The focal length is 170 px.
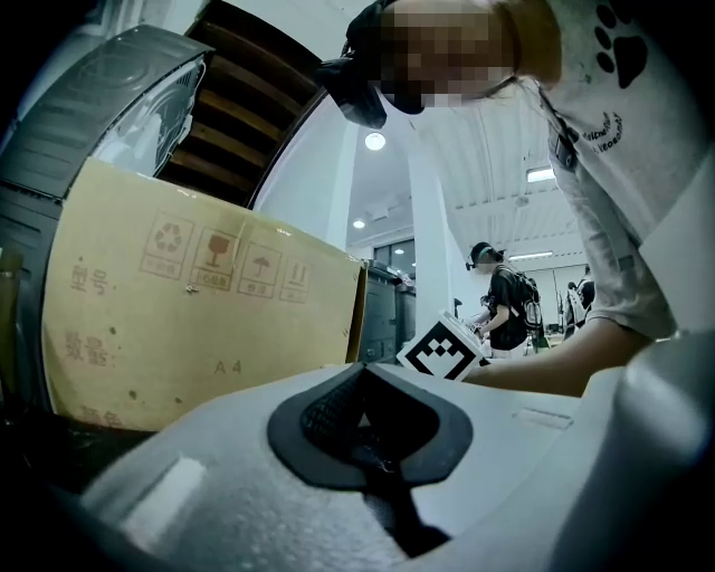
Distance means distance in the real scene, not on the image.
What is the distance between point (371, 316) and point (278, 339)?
0.70 metres

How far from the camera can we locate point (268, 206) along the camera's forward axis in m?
1.32

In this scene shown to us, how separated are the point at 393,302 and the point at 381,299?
172 mm

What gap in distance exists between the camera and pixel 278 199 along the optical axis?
1.14 meters

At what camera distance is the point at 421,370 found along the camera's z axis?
0.15 meters

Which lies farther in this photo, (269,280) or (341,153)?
(341,153)

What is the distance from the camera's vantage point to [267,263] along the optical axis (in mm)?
215

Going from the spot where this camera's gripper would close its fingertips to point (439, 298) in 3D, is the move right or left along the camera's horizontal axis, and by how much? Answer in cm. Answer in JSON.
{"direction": "right", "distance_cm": 53.5}

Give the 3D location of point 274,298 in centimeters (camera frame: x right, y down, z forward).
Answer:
(-12.3, 2.2, 22.5)

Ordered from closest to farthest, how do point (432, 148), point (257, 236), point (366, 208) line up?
point (257, 236) → point (432, 148) → point (366, 208)

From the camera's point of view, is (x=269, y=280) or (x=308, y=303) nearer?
(x=269, y=280)

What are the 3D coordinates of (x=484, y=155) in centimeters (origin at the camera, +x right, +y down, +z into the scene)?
(149.0, -153.8, 146.8)

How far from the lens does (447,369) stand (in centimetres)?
14.5

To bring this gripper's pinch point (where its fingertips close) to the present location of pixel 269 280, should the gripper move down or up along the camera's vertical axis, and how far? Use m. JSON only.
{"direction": "up", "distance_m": 0.057}

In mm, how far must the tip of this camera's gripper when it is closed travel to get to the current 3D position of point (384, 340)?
921

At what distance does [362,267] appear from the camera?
1.289ft

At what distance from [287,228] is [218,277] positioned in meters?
0.12

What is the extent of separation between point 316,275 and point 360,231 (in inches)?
274.35

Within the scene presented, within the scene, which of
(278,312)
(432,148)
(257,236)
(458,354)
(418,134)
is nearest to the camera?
(458,354)

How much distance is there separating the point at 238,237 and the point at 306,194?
744mm

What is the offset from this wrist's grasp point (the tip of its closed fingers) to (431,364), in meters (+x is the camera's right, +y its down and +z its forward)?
(0.063, 0.028, 0.042)

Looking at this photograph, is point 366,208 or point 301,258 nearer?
point 301,258

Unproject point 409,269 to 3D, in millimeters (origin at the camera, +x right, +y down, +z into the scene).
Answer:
(1775, -491, 5968)

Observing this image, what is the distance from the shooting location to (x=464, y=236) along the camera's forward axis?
130.61 inches

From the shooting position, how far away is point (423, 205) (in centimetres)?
129.7

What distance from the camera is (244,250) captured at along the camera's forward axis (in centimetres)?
19.0

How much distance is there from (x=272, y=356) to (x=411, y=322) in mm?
1432
